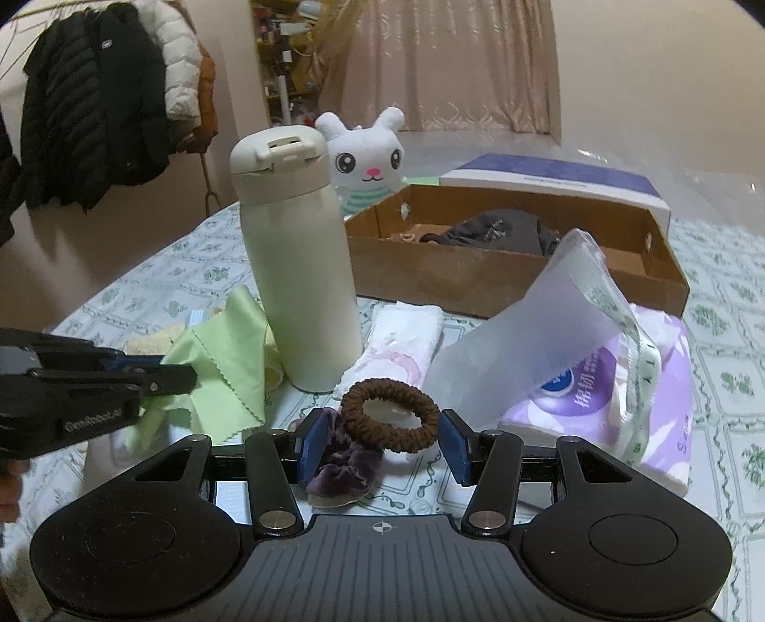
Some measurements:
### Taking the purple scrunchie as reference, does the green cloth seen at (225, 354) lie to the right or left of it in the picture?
Left

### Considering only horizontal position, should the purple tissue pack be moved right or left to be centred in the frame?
Left

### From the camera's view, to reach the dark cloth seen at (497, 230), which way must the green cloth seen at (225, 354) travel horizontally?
Right

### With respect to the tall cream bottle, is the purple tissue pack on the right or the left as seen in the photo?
Right

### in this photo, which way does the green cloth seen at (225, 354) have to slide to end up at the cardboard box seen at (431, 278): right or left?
Right

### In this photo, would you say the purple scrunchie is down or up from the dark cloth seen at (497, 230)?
Down

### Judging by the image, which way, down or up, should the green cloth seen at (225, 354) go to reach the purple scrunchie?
Down

